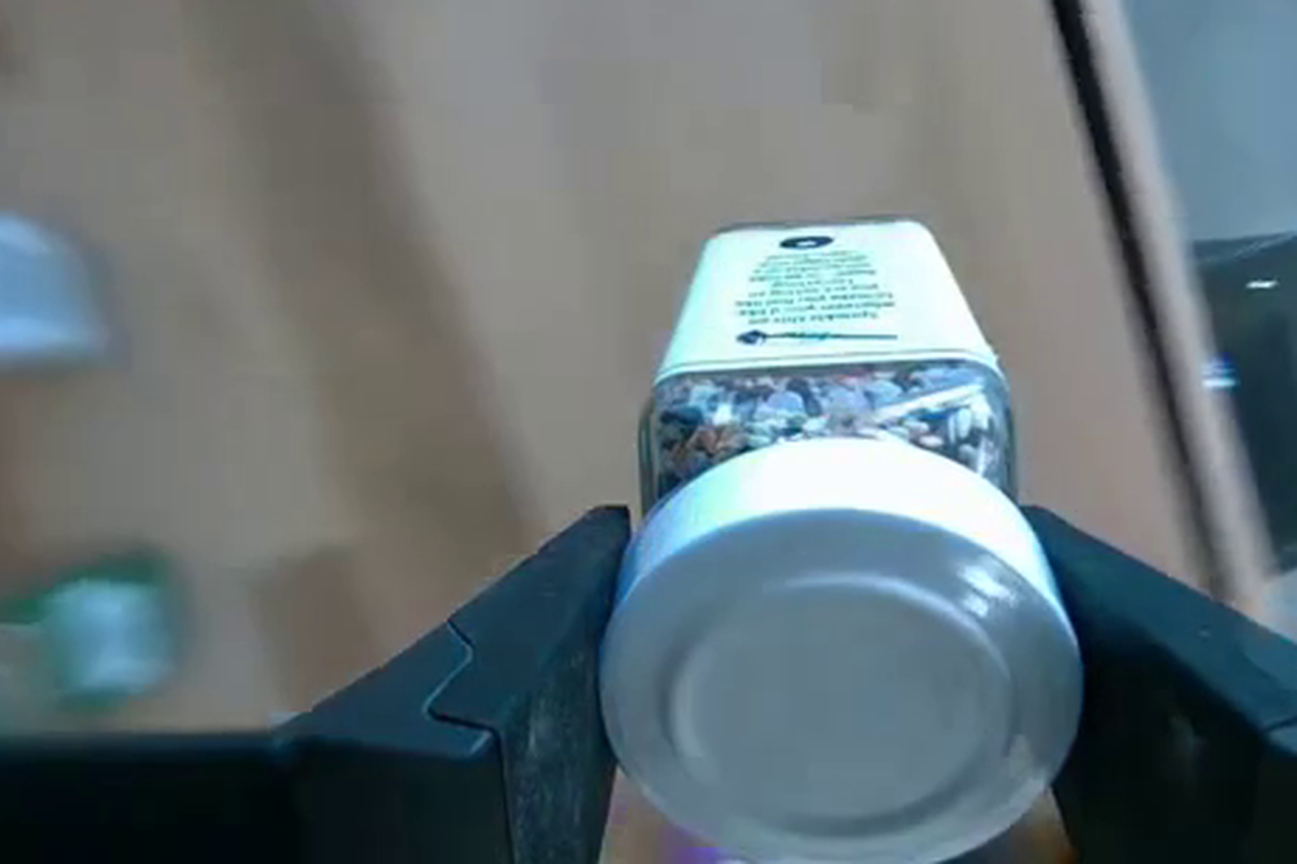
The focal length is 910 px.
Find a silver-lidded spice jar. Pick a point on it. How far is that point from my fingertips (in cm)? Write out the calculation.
Where the fingertips would meet: pixel (823, 544), depth ≈ 10.9 cm
Silver-lidded spice jar: pixel (839, 679), depth ≈ 8.0 cm
Ahead = object depth - fingertip depth = 8.0 - 10.9 = -2.9 cm
Right of the fingertips ≈ -0.1 cm
Down from the fingertips ≈ 0.7 cm
Total distance = √(ahead² + right² + down²) = √((-2.9)² + (-0.1)² + 0.7²) = 3.0 cm
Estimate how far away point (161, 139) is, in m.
0.30
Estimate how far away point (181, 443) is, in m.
0.31
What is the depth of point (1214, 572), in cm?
30.5
